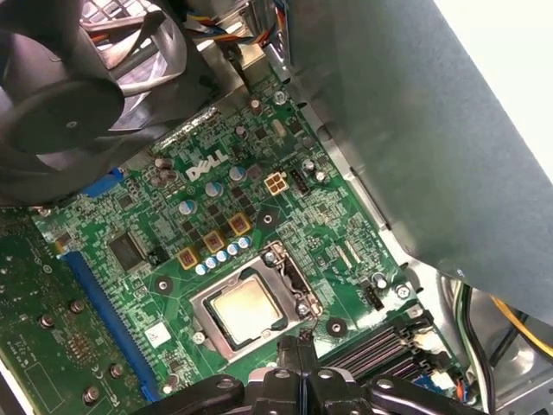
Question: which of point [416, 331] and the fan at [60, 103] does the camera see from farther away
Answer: Point [416, 331].

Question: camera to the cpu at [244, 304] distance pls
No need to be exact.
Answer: Around 20 centimeters.

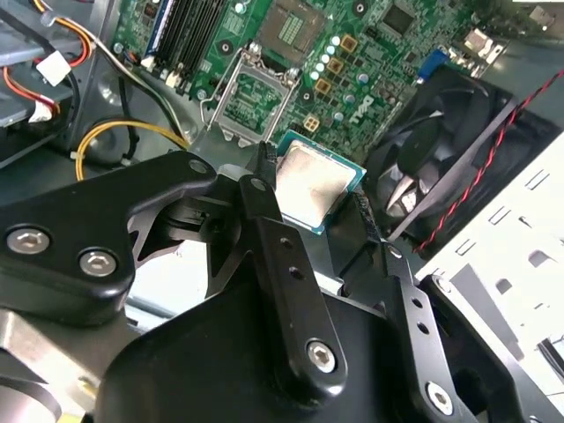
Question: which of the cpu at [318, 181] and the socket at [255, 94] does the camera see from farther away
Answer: The socket.

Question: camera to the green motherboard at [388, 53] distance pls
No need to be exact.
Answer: Around 27 centimeters.

